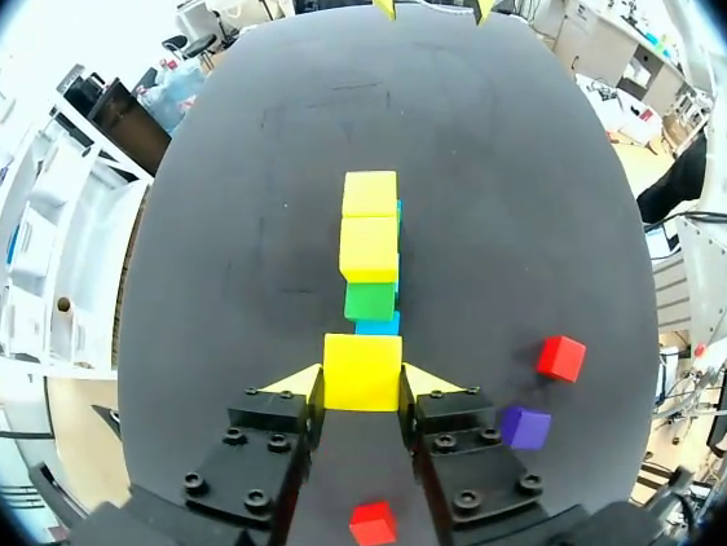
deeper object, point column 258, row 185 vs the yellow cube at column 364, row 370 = point column 258, row 185
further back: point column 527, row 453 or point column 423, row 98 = point column 423, row 98
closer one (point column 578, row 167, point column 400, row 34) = point column 578, row 167
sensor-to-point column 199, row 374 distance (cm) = 22
